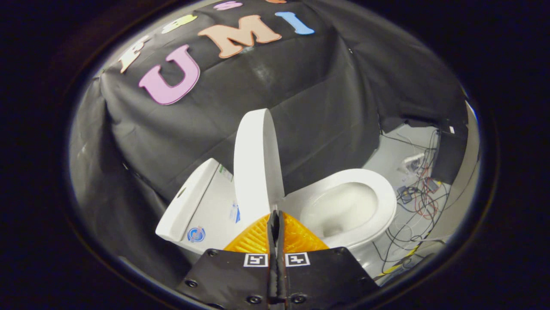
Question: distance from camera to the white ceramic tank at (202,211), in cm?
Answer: 28.9

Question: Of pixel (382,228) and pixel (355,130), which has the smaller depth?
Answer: pixel (382,228)

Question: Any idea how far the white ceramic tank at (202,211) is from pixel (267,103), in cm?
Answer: 54.8

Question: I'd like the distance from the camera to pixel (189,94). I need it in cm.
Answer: 45.7

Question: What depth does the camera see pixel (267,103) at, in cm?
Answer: 58.7

